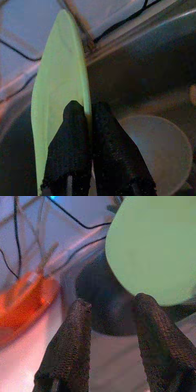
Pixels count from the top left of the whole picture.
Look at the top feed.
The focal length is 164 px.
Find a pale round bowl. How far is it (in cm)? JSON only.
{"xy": [160, 151], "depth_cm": 32.6}
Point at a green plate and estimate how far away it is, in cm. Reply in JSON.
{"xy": [60, 90], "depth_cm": 17.5}
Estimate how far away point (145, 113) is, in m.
0.393
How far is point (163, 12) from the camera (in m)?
0.303
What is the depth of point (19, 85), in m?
0.466
